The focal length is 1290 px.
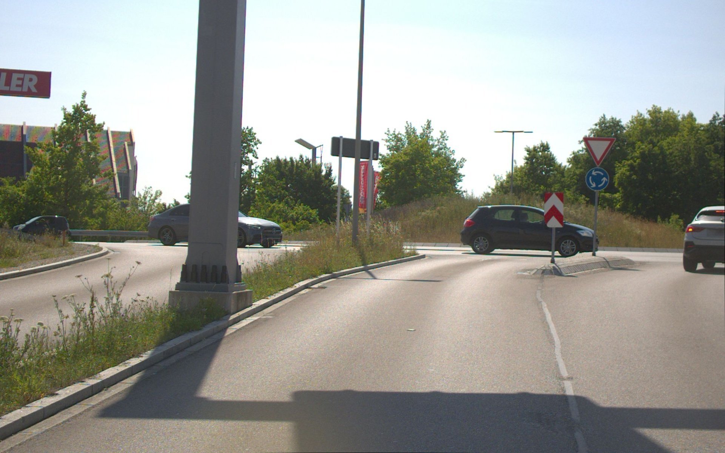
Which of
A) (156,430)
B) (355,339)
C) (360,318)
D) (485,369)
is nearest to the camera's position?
(156,430)

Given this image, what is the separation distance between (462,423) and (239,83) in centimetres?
858

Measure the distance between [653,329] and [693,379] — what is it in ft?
14.0

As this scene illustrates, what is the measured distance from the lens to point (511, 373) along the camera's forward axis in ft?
37.5

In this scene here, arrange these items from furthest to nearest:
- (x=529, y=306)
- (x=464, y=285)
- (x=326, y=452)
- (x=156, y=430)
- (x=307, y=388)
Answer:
(x=464, y=285), (x=529, y=306), (x=307, y=388), (x=156, y=430), (x=326, y=452)

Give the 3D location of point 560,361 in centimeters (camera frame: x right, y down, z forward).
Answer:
(193, 133, 1242)

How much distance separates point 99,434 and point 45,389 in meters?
1.16

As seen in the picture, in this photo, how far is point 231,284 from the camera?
1639 cm

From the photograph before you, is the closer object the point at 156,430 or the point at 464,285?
the point at 156,430

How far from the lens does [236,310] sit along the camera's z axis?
16.1m

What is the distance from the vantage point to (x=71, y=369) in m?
10.8

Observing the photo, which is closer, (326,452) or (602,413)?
(326,452)

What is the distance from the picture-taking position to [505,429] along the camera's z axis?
8.73m

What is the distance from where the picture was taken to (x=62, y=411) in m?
9.10

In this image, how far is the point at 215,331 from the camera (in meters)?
14.2

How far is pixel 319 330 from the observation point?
1505 centimetres

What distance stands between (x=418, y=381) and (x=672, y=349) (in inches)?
144

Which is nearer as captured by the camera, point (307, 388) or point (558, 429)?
point (558, 429)

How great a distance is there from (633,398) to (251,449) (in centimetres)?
357

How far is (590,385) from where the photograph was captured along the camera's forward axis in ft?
35.7

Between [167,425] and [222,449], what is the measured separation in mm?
1007

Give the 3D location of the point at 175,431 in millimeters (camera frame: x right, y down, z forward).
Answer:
(-1240, 1398, 8679)

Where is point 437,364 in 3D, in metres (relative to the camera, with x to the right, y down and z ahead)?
(0.72, 1.33, 12.14)
